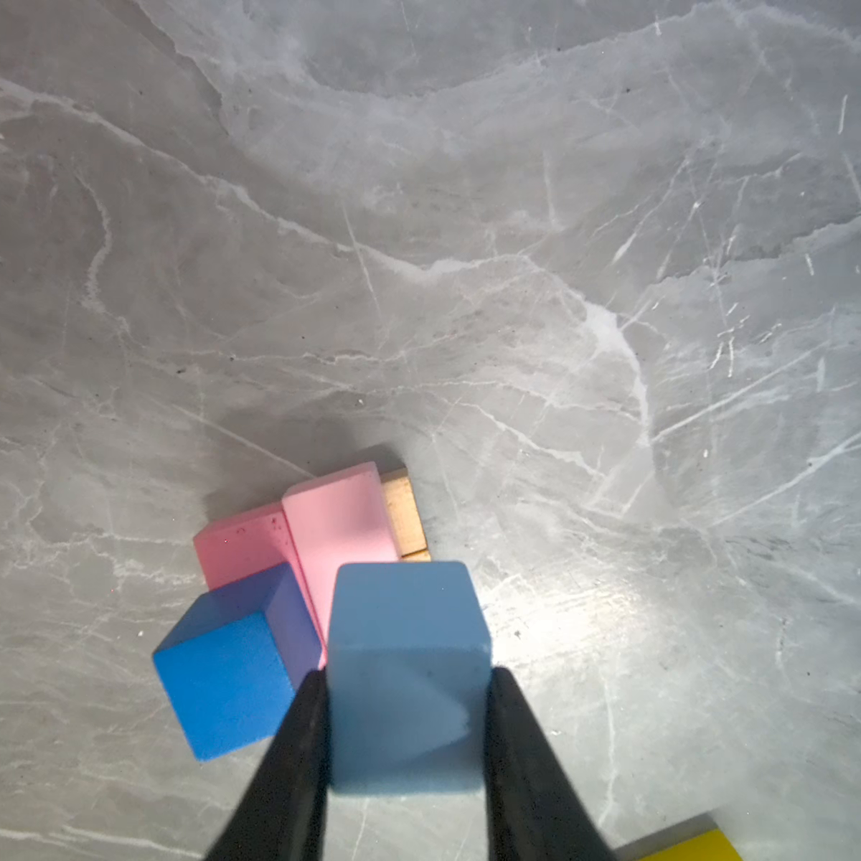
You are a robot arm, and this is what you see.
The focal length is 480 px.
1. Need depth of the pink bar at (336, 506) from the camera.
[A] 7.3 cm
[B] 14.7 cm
[B] 14.7 cm
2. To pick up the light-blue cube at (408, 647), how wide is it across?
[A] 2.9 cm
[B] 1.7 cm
[A] 2.9 cm
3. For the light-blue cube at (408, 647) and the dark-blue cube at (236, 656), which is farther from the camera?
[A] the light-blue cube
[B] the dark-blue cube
[B] the dark-blue cube
